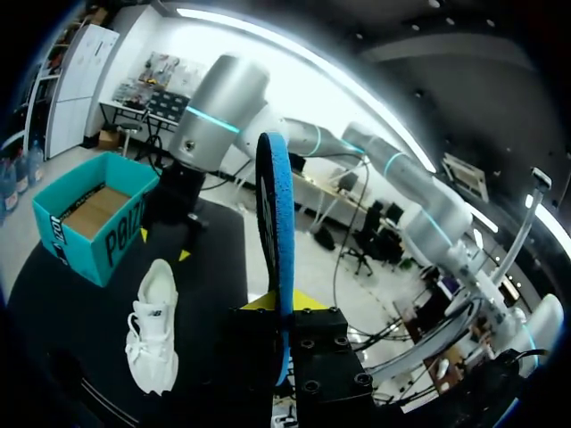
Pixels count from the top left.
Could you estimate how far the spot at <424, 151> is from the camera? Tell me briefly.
The depth is 292 cm.

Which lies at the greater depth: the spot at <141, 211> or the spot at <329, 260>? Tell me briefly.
the spot at <329, 260>

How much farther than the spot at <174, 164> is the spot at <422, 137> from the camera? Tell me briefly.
by 253 cm

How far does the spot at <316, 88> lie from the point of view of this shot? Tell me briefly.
Estimated at 247 cm.

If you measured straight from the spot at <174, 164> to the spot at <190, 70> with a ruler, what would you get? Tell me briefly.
Roughly 280 cm.

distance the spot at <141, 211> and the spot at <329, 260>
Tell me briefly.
Roughly 255 cm in a straight line.

